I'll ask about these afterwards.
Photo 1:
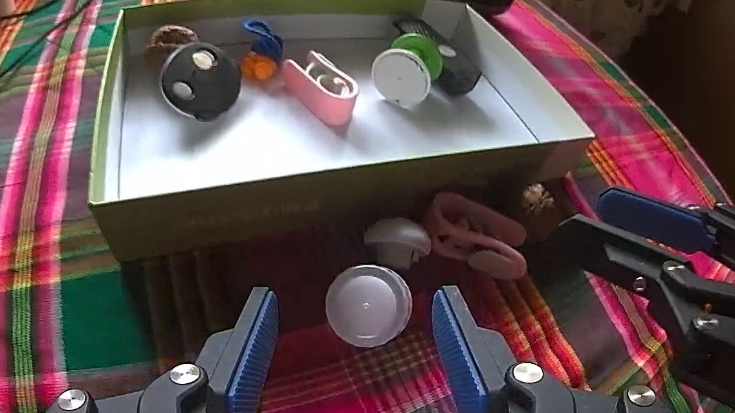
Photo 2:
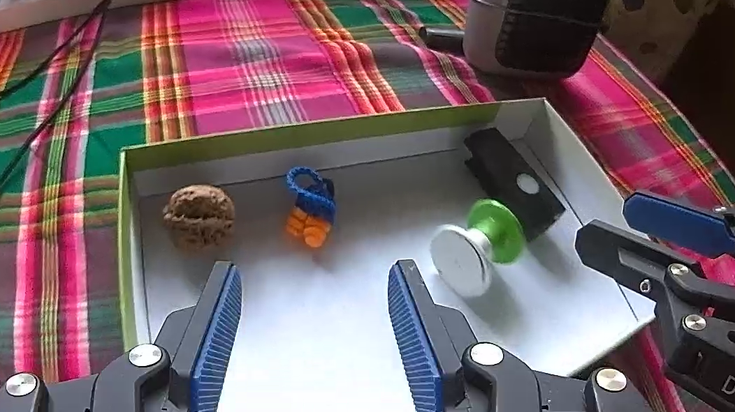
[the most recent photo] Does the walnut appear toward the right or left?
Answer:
left
